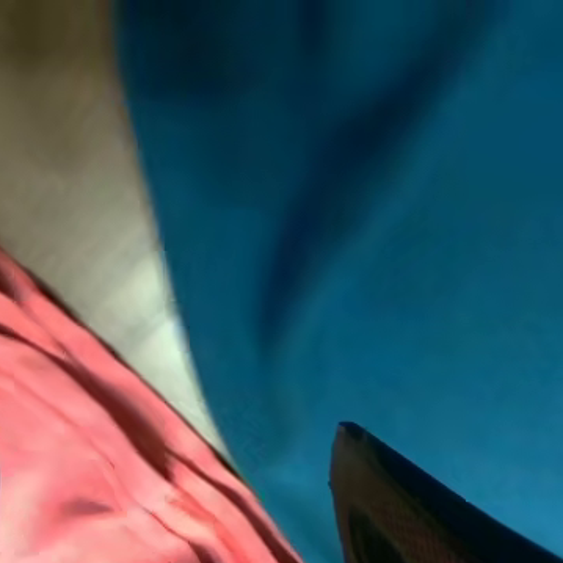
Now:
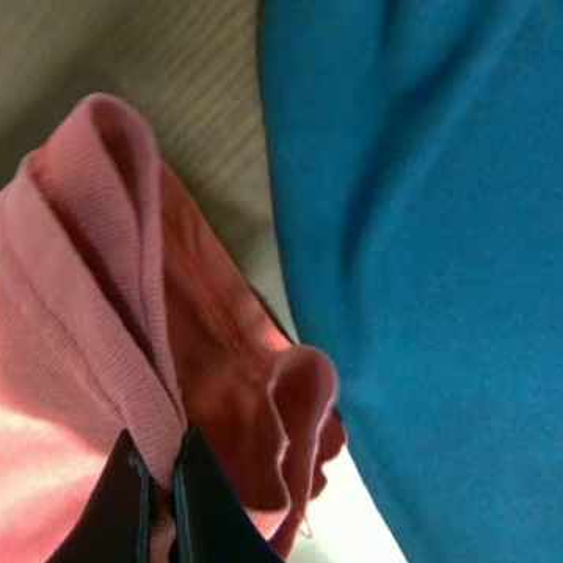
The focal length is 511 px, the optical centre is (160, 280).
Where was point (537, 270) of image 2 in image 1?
[517, 336]
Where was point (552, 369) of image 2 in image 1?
[524, 438]
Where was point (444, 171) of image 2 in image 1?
[401, 221]
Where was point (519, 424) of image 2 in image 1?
[479, 490]
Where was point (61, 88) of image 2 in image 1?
out of view
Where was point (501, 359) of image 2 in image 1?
[462, 430]
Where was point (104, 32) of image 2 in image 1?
out of view
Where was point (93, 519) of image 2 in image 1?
on the gripper
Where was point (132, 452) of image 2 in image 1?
on the gripper
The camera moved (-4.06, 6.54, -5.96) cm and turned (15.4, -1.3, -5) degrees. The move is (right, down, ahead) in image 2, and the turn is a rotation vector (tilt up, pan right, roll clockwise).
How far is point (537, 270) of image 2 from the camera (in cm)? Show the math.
Same point in image 1: (517, 336)
Lens distortion: small
With the camera's turn undone = (517, 336) rotated by (-15.4, 1.3, 5) degrees = (551, 521)
Disparity in y = 521 − 270 = 251 px
Pixels from centre = 521 − 280 = 241 px
Depth = (focal length × move down − pixels from centre × move ahead) ÷ disparity = (511 × 6.54 − 241 × (-5.96)) ÷ 251 = (3341.94 − (-1436.36)) ÷ 251 = 4778.3 ÷ 251 = 19.0 cm
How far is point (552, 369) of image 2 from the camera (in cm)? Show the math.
Same point in image 1: (524, 438)
Lens distortion: too large to triangulate
Estimated depth ≈ 19.6 cm
